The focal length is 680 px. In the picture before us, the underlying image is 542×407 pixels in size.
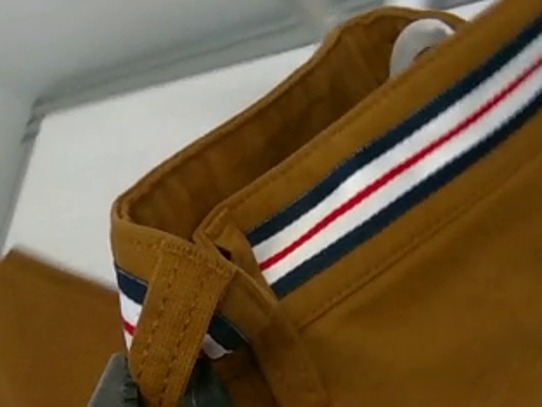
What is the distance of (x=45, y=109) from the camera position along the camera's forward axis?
3.217 ft

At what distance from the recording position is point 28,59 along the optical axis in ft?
3.086

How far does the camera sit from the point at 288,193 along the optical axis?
14.7 cm

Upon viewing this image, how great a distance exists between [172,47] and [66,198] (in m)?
0.232

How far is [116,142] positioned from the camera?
829 mm

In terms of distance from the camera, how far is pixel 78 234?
2.611 ft

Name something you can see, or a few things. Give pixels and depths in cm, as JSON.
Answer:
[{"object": "waistband", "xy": [421, 141], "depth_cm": 15.6}]

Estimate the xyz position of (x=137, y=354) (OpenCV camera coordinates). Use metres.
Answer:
(-0.022, 0.025, 0.110)

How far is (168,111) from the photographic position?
0.795m

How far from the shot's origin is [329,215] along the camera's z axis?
0.148 metres

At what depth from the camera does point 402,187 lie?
154mm

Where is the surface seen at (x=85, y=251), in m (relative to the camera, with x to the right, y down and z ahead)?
(-0.218, 0.056, 0.774)
